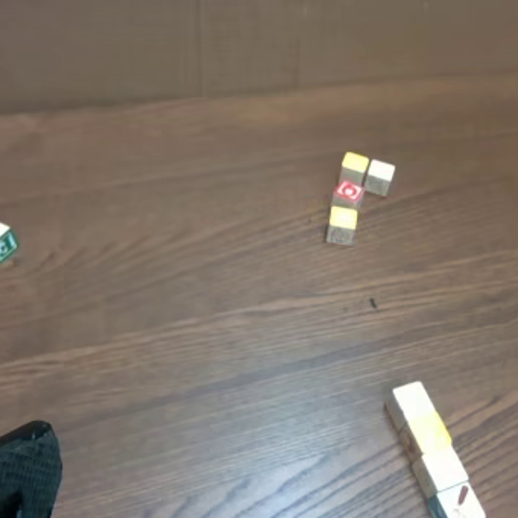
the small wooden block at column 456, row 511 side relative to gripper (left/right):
right
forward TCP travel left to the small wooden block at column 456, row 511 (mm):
195
